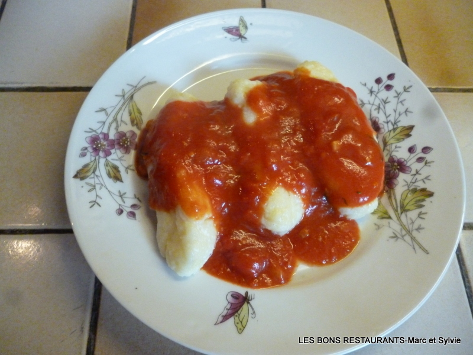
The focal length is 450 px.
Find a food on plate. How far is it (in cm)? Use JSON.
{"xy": [261, 177], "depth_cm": 27.1}
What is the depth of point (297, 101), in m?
0.29
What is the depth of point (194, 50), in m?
0.33
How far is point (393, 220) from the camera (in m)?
0.29
